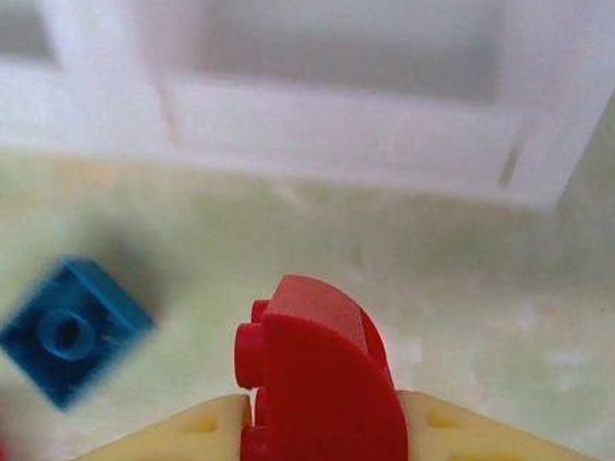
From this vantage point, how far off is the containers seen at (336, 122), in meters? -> 0.141 meters
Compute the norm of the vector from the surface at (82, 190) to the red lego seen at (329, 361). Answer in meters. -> 0.141 meters
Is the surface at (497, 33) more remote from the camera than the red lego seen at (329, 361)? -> yes
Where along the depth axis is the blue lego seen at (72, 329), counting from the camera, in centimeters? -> 16.7 centimeters
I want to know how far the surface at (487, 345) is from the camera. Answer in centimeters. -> 17.8 centimeters
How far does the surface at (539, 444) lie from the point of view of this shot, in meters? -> 0.072 meters
